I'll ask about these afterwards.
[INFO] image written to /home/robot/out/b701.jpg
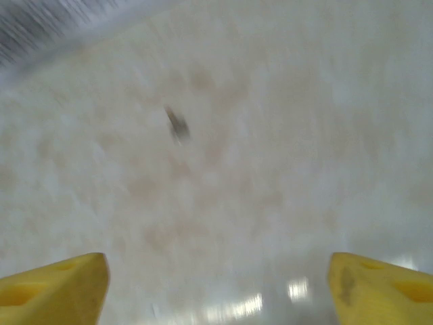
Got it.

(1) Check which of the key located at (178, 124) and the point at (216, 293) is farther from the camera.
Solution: the key located at (178, 124)
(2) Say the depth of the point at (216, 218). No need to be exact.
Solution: 28 centimeters
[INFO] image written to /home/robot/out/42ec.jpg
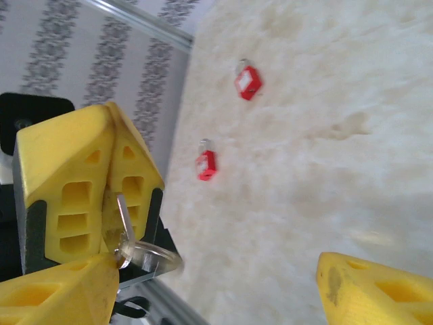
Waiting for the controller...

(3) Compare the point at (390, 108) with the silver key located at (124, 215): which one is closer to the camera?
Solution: the silver key located at (124, 215)
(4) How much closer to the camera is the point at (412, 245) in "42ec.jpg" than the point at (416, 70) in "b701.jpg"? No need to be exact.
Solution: 7 centimeters
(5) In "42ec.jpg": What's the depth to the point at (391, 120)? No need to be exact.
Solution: 24 centimeters
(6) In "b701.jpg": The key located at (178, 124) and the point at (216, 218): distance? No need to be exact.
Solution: 14 centimeters
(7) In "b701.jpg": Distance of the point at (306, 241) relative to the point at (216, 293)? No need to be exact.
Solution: 10 centimeters
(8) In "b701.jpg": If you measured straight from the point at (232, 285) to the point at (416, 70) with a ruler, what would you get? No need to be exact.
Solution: 29 centimeters
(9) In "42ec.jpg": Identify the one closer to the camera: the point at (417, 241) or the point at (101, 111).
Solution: the point at (101, 111)
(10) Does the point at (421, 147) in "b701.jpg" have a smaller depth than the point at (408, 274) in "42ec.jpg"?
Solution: no
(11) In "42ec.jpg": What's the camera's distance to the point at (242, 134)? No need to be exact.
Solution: 44 centimeters
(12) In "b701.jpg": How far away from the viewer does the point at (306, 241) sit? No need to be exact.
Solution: 25 centimeters
